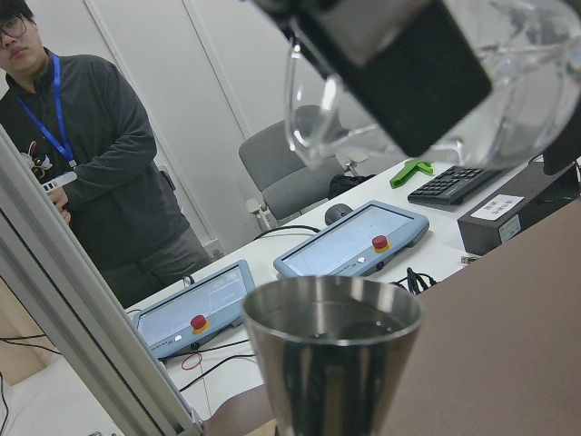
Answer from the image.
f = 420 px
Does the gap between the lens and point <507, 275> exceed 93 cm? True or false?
False.
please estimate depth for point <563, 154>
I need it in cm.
I'd say 61.3 cm.
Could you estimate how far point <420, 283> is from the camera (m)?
Roughly 0.651 m from the viewpoint.
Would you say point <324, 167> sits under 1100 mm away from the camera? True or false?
False.
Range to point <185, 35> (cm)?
Close to 214.4 cm.
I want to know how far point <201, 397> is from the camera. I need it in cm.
Close to 70.3 cm.
